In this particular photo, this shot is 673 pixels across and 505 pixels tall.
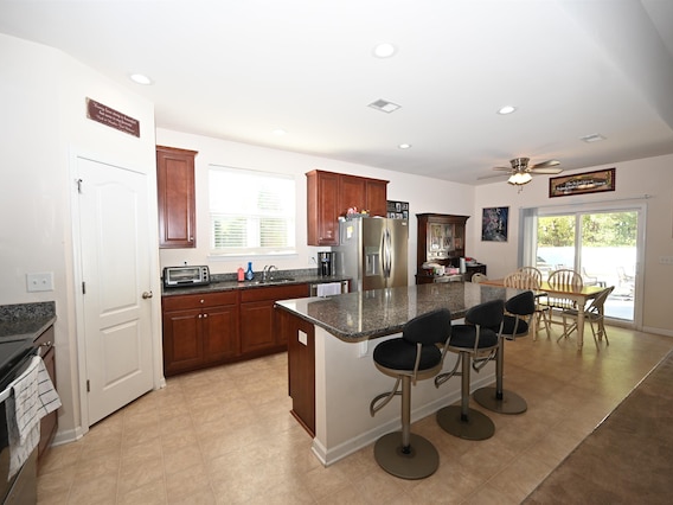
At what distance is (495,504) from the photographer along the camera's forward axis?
165cm

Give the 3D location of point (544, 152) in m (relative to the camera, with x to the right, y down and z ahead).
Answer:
(2.98, -1.43, 4.28)

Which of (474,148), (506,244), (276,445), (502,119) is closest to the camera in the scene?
(276,445)

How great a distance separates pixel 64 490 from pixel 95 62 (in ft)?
9.28

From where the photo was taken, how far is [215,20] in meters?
1.85

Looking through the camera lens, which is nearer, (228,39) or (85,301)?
(228,39)

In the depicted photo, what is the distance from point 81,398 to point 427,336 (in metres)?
2.58

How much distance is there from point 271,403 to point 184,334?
49.4 inches

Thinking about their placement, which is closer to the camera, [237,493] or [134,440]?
[237,493]

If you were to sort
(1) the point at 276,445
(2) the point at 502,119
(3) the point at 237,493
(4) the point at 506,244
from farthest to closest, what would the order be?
(4) the point at 506,244
(2) the point at 502,119
(1) the point at 276,445
(3) the point at 237,493

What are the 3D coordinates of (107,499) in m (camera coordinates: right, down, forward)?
(-1.28, 1.39, 1.76)

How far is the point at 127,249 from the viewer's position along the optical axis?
8.87 ft

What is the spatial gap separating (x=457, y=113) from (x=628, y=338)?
427 cm

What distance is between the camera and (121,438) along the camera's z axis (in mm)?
2314

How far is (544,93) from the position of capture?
2.58 m

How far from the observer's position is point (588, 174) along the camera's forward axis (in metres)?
5.20

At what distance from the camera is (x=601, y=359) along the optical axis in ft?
11.7

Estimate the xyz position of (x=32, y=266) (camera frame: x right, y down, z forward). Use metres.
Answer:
(-2.07, 0.09, 2.16)

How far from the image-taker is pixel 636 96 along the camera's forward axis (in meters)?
2.59

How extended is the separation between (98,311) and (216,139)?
2.46 metres

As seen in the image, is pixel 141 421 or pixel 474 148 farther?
pixel 474 148

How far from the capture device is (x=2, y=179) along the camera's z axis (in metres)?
2.07

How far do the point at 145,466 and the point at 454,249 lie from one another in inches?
237
